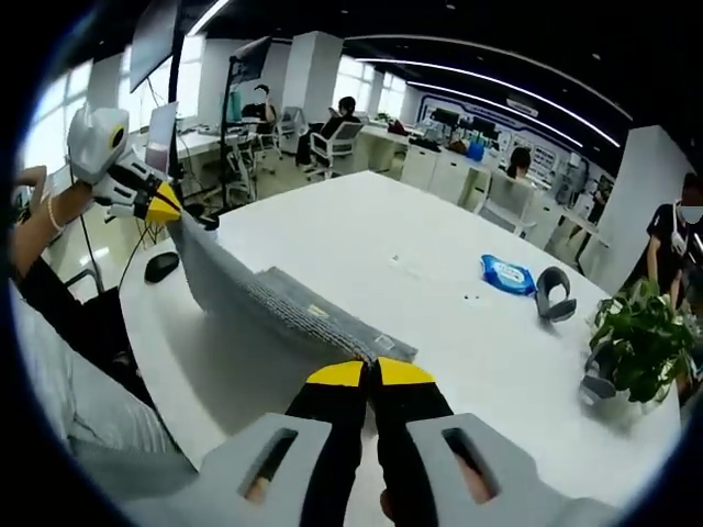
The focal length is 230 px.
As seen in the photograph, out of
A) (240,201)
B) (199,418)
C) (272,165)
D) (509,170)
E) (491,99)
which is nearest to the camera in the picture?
(199,418)

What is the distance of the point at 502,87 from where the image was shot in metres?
3.599

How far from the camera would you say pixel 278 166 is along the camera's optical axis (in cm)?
327.2

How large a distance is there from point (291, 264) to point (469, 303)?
0.413 meters

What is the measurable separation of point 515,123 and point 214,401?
6940 millimetres

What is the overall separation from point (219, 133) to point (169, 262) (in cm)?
217.3

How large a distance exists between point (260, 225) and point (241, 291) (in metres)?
0.497

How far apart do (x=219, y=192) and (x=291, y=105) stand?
234.7cm

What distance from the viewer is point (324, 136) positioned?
8.443 ft

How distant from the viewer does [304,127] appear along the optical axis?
10.799ft

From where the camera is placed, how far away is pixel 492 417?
0.888ft

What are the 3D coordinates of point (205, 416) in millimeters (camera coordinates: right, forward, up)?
(-217, 206, -220)

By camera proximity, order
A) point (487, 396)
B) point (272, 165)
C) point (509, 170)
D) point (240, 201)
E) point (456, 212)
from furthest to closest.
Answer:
point (272, 165), point (240, 201), point (509, 170), point (456, 212), point (487, 396)

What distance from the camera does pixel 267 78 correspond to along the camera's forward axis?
3160 mm

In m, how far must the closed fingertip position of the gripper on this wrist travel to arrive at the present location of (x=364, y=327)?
0.270

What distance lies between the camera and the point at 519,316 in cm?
47.5

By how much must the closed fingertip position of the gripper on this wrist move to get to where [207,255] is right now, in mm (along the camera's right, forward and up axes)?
(-158, 54, 57)

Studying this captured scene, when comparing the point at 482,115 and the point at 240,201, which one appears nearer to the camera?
the point at 240,201

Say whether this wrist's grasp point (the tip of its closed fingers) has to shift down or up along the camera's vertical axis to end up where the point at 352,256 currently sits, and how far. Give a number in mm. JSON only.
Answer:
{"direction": "up", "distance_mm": 57}

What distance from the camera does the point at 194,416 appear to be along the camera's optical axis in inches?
7.85

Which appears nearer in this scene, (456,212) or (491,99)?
(456,212)

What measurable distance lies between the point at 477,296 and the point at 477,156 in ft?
10.255

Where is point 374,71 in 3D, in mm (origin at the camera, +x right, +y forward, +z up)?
(260, 4591, 4756)

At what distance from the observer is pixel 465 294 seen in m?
0.513

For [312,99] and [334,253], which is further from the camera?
[312,99]

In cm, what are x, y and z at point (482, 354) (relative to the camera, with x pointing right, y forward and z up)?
(22.9, 37.9, -18.8)

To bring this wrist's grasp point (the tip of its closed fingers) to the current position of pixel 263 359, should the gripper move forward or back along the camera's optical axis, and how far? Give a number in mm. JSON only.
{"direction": "forward", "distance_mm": 180}
